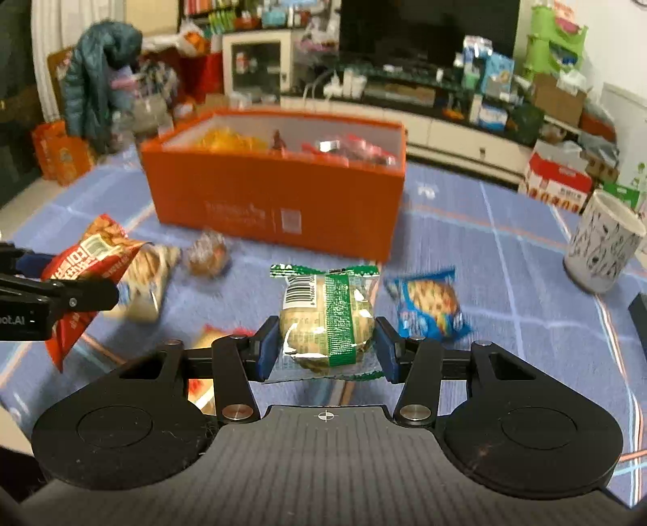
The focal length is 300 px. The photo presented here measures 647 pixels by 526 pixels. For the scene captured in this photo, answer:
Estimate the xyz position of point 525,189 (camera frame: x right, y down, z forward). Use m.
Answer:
(0.920, -0.308, 1.188)

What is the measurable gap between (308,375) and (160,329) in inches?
6.55

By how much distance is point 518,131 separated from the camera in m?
1.123

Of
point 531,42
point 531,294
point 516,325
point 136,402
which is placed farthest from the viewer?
point 531,42

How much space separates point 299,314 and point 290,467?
0.086 m

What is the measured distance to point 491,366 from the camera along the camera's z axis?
0.072m

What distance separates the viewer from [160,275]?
244mm

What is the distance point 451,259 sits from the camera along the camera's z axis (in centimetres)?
30.9

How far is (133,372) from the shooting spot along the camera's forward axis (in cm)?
6.7

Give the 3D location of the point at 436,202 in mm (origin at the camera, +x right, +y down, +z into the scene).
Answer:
(147, -73, 398)

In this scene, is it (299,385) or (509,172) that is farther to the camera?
(509,172)

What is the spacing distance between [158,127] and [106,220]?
1.096 ft

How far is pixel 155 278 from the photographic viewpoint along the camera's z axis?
0.241 metres

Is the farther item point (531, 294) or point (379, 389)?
point (531, 294)

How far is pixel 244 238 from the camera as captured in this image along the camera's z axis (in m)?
0.316

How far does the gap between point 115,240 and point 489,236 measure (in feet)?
1.280

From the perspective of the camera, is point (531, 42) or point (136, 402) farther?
point (531, 42)

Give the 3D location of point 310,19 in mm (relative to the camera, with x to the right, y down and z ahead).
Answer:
(-117, -1394, 1388)

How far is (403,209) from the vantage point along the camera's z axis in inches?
14.84

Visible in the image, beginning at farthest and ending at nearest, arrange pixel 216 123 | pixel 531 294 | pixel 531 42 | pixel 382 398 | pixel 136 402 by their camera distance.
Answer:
pixel 531 42, pixel 216 123, pixel 531 294, pixel 382 398, pixel 136 402

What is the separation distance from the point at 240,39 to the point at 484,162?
1.491m

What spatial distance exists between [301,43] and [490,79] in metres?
0.982

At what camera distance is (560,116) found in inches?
42.30
